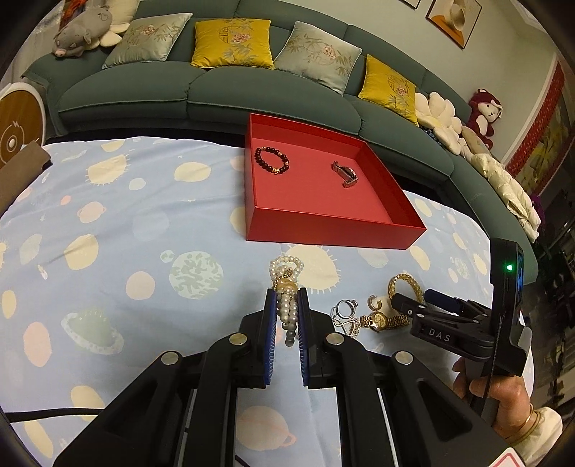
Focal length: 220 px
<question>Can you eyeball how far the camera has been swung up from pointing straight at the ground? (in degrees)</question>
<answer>43 degrees</answer>
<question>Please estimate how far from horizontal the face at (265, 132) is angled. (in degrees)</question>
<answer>86 degrees</answer>
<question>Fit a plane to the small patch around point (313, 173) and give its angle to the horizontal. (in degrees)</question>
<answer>0 degrees</answer>
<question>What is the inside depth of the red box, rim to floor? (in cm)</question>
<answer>4.7 centimeters</answer>
